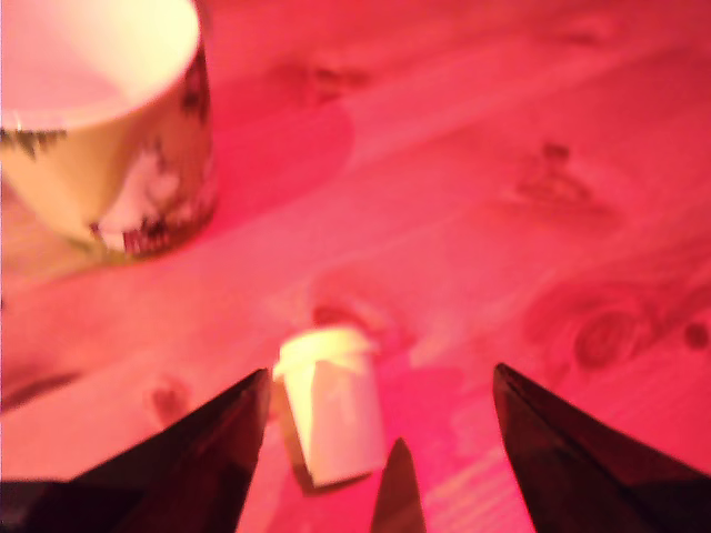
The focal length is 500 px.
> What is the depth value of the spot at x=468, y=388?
19.2 centimeters
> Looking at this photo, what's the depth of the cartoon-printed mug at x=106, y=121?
14.1 centimeters
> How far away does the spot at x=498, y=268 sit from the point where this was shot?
22.3 centimeters
